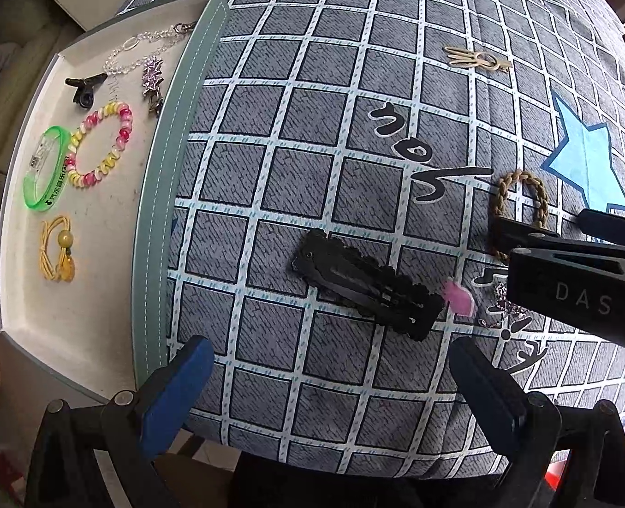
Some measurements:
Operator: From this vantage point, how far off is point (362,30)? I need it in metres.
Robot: 0.160 m
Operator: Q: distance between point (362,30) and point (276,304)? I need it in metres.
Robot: 0.199 m
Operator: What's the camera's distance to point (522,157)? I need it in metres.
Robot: 0.148 m
